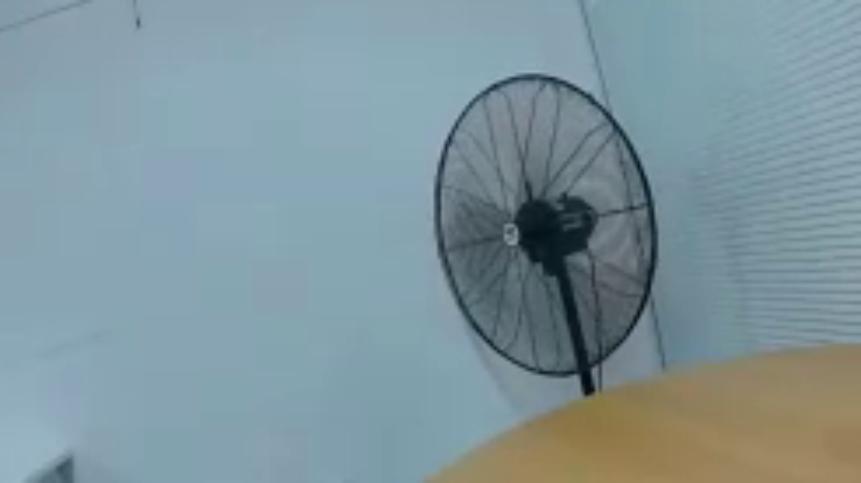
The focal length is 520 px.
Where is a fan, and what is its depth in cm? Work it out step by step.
Location: (540, 187)
Endpoints: (546, 78), (546, 372)
Span in pixels = 372 - 78 = 294 px
Actual span ≈ 80.9 cm
Distance from the camera = focal length × actual span / span in pixels = 520 × 80.9 / 294 = 143.1 cm
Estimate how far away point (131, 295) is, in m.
1.47
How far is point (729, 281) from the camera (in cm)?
127.8
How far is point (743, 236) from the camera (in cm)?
119.1
